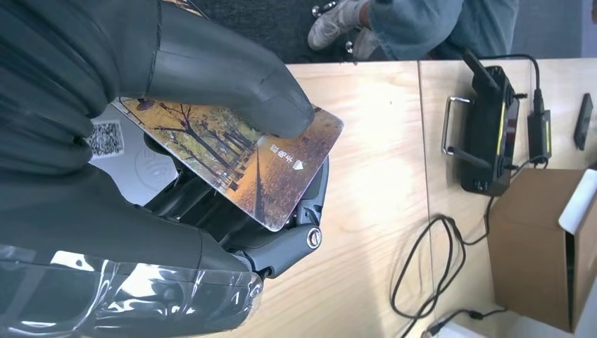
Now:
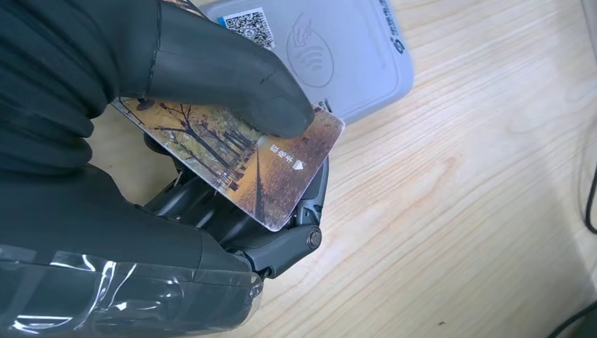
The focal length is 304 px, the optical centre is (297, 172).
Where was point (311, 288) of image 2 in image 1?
out of view
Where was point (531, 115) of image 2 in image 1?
[364, 218]
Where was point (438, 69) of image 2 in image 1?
hidden
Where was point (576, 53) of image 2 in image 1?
[410, 174]
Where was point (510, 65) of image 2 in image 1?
[354, 177]
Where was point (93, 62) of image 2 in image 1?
on the gripper
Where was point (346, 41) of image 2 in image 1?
hidden
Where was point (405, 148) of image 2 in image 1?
hidden
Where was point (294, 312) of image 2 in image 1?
out of view
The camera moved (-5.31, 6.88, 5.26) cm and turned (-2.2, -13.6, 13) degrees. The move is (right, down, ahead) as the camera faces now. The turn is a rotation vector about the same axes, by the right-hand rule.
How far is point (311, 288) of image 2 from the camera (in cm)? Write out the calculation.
Same point in image 1: out of view, so can't triangulate
Estimated depth ~ 20.3 cm
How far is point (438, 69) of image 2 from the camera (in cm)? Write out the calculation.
Same point in image 1: hidden, so can't triangulate
Estimated depth ~ 25.2 cm
